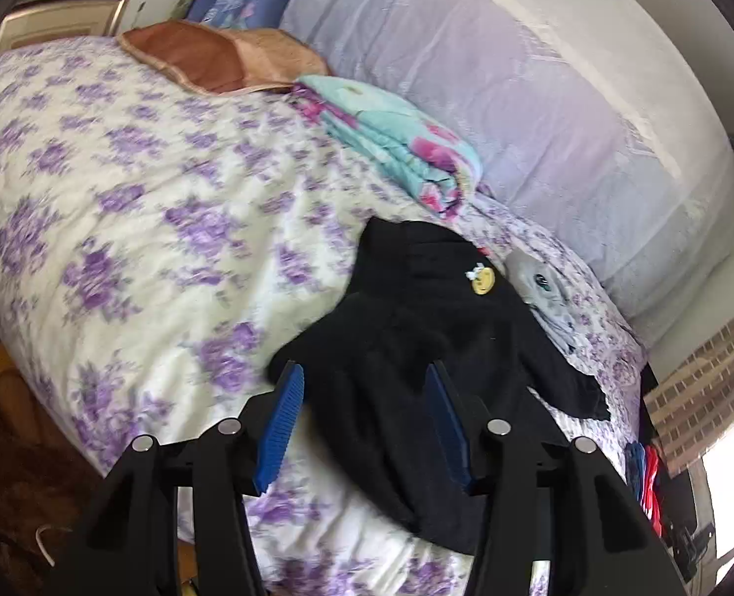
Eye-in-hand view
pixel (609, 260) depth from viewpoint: 783 mm
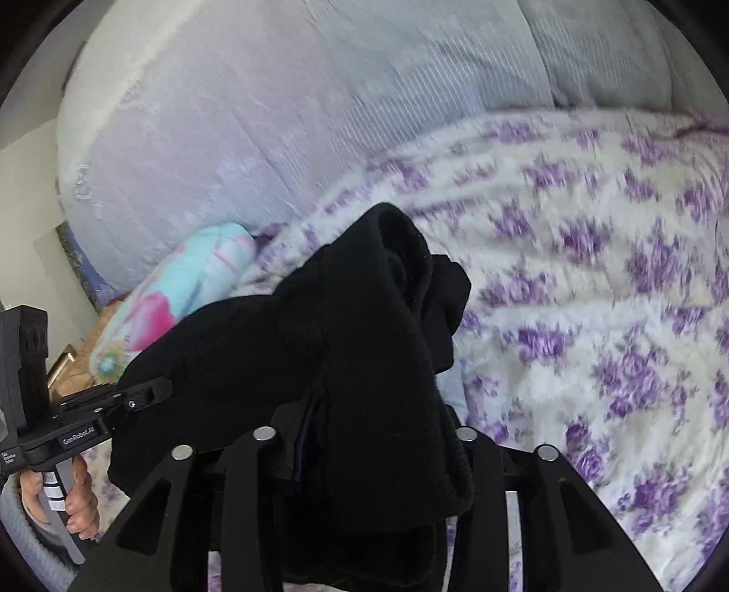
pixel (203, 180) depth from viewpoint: 467 mm
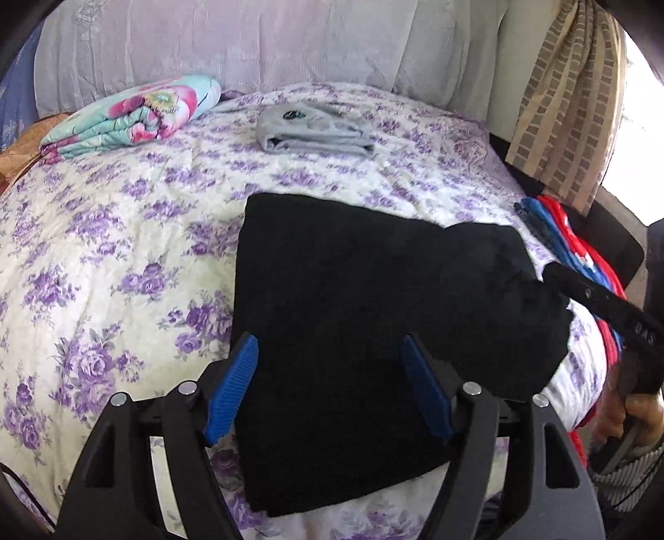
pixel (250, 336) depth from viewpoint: 110 mm
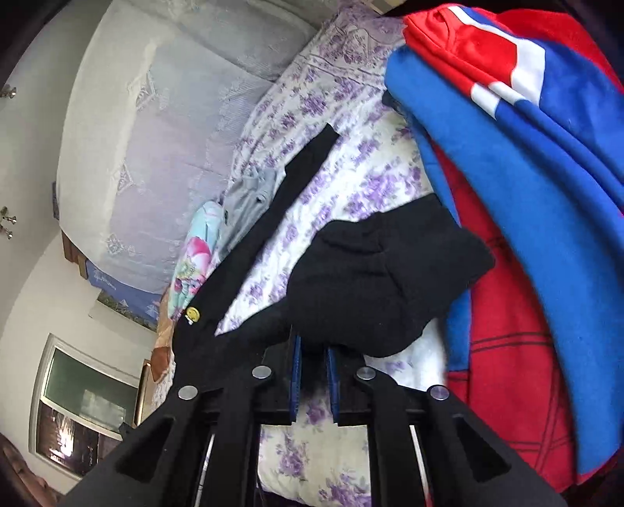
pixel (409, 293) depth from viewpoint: 99 mm
